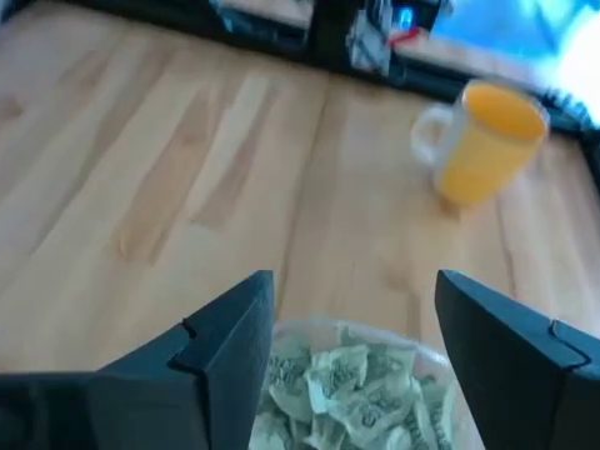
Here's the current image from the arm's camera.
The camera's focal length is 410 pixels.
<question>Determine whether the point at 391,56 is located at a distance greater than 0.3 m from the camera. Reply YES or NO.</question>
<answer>YES</answer>
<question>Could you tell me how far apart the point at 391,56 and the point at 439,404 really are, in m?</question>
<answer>approximately 0.436 m</answer>
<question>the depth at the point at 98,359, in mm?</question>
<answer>approximately 280 mm</answer>
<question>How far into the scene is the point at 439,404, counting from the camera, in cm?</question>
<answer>approximately 24.8 cm</answer>
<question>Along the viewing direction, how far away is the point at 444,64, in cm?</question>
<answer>approximately 56.1 cm</answer>
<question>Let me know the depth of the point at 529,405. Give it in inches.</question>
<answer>approximately 2.7 in</answer>
